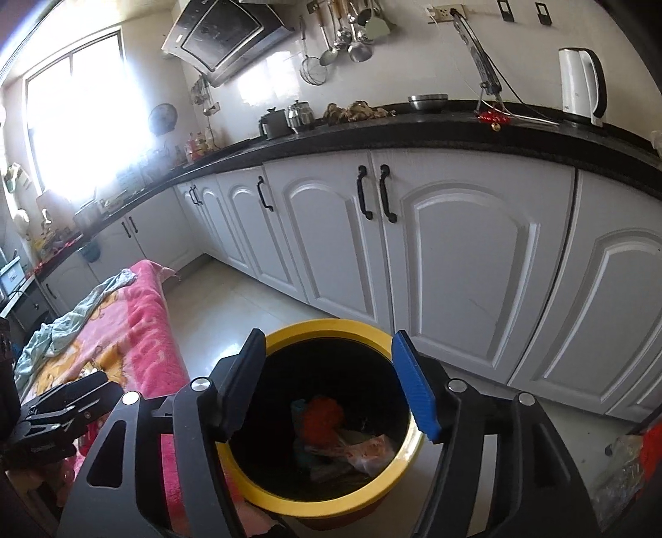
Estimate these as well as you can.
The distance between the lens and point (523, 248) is 35 cm.
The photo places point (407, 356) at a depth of 9 cm.
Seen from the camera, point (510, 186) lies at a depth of 31 cm.
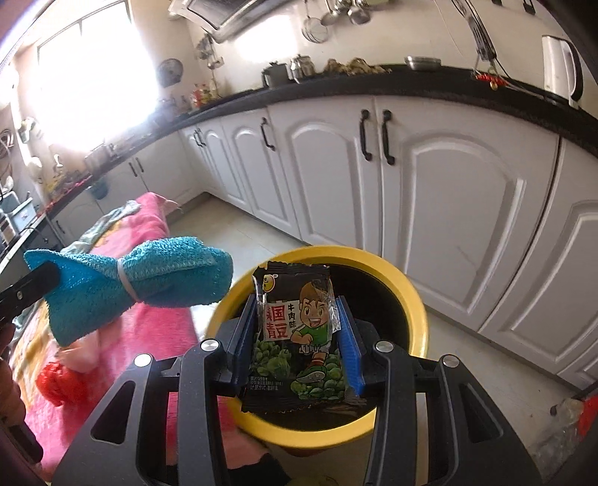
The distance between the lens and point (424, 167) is 41 cm.
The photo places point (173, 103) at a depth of 164 cm.
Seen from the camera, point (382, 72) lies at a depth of 32 cm.
